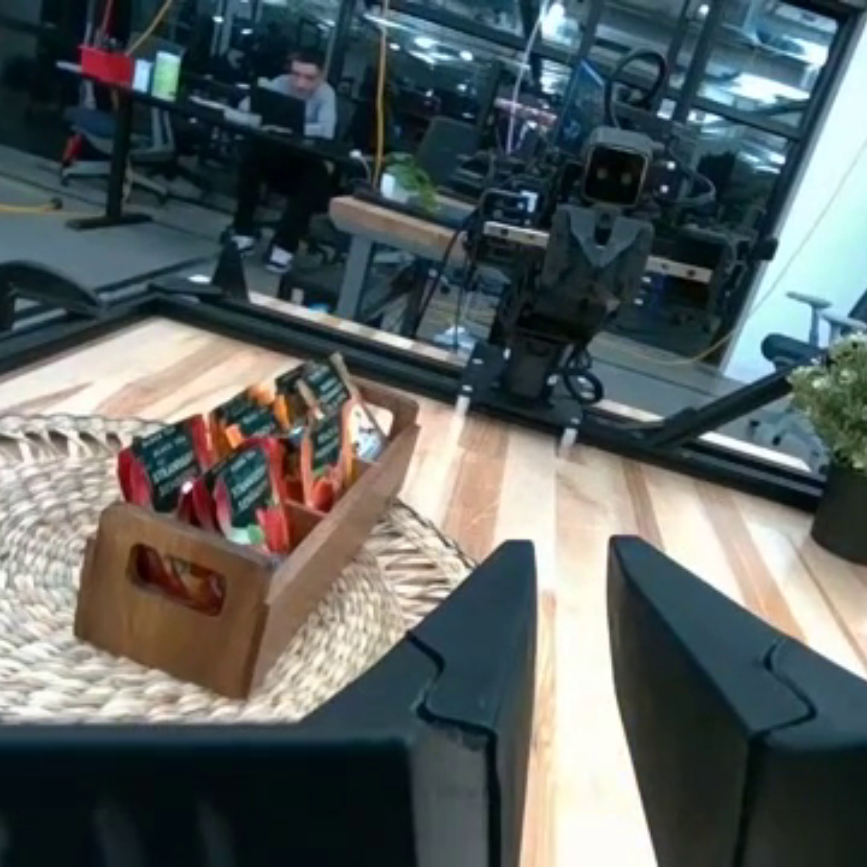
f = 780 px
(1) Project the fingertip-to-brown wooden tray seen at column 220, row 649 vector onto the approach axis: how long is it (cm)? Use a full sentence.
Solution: In the pointing direction, the distance still to close between the jaws and the brown wooden tray is 18.0 centimeters.
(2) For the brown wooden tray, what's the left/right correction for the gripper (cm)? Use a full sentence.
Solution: The horizontal offset in the image from the tool tip to the brown wooden tray is 13.0 centimeters left.
